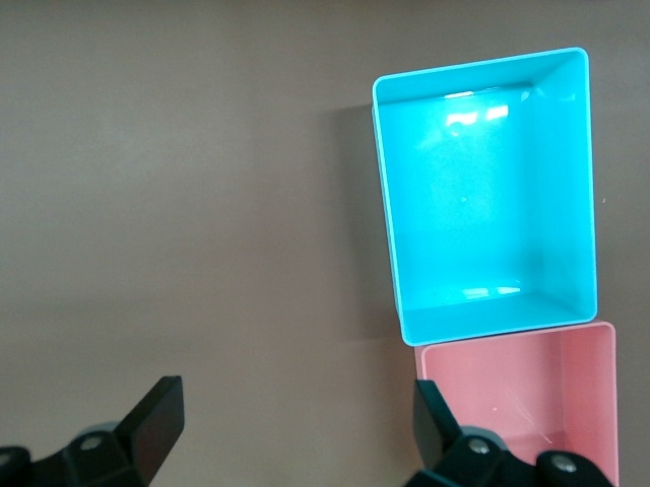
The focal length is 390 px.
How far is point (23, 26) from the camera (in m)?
0.522
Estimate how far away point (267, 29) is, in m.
0.521
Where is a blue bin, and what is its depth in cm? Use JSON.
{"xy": [483, 142], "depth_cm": 54.3}
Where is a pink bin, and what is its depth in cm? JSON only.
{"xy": [540, 386], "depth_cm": 59.6}
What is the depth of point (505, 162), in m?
0.547
